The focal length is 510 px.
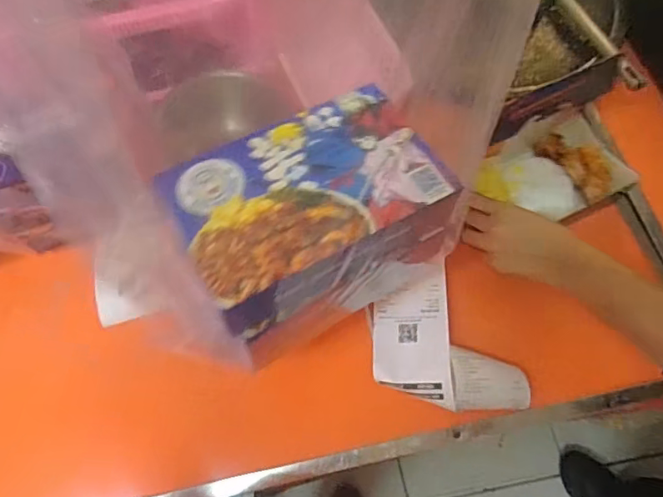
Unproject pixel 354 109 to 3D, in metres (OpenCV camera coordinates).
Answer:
(0.016, -0.102, 0.365)

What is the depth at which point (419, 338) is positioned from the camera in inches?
22.08

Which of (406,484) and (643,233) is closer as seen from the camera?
(643,233)

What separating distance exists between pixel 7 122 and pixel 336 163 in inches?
17.84

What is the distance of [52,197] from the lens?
25.45 inches

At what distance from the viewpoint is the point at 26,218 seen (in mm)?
627

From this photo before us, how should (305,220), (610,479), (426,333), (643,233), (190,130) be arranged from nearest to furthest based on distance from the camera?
(305,220) < (426,333) < (643,233) < (190,130) < (610,479)

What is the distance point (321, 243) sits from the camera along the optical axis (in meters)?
0.319

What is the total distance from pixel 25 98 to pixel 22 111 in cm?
1.5

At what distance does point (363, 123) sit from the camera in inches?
14.11

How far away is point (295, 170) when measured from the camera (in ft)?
1.115

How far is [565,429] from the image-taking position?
1.433m

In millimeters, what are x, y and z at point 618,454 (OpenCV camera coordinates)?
(704, 501, 1352)

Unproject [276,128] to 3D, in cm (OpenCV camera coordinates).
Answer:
(-4.0, -8.6, 35.7)

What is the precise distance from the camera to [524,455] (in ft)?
4.581

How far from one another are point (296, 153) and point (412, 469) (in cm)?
125.2

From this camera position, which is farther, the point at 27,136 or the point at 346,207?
the point at 27,136

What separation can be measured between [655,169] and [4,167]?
2.758ft

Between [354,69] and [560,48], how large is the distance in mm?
288

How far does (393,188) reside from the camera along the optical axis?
33.6cm

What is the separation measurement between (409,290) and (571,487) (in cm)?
107.7

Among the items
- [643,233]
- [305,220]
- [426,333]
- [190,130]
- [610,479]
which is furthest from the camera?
[610,479]

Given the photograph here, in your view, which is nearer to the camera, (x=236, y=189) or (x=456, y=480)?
(x=236, y=189)
